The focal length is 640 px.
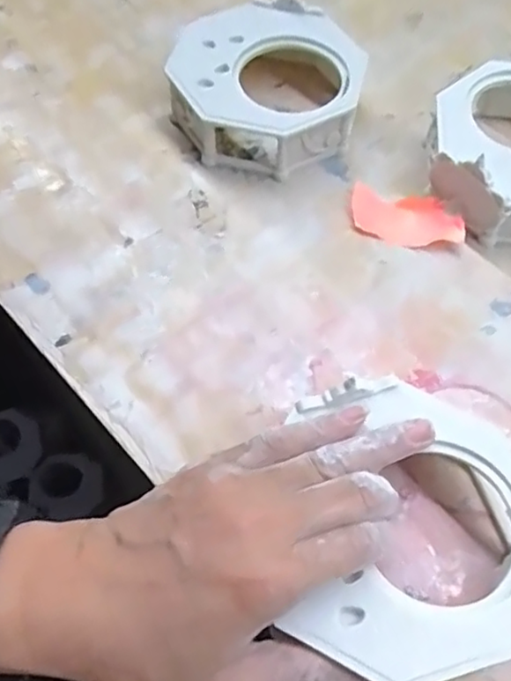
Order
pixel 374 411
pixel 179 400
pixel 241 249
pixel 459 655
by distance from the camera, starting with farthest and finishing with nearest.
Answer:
pixel 241 249 → pixel 179 400 → pixel 374 411 → pixel 459 655

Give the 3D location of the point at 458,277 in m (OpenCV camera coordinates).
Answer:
(0.113, -0.035, 0.354)

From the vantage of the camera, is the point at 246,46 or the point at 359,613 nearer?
the point at 359,613

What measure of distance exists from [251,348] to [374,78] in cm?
22.1

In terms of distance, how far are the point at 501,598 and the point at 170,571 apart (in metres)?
0.125

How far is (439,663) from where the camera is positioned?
224 mm

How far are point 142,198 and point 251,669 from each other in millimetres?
266

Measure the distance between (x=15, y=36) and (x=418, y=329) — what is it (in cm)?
34.9

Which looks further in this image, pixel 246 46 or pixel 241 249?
pixel 246 46

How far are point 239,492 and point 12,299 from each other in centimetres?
18.3

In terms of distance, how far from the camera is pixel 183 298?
34.4 centimetres

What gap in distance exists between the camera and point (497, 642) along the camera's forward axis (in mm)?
228

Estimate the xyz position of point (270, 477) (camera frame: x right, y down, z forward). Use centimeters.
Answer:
(0.6, 5.2, 23.8)

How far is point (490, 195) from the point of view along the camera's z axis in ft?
1.145

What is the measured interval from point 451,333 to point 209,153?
7.11 inches

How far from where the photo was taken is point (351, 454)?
0.816 ft

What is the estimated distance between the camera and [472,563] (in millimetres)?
277

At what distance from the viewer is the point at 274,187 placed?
1.279 ft

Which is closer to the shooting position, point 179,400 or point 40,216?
point 179,400

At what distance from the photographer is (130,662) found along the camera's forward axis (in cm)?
21.6

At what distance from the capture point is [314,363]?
32.5cm

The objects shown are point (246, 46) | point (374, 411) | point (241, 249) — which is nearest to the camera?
point (374, 411)

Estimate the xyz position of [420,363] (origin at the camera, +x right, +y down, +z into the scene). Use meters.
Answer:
(0.085, 0.012, 0.326)
